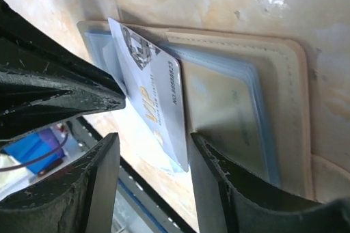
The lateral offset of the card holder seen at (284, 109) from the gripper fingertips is 4 cm to the right.
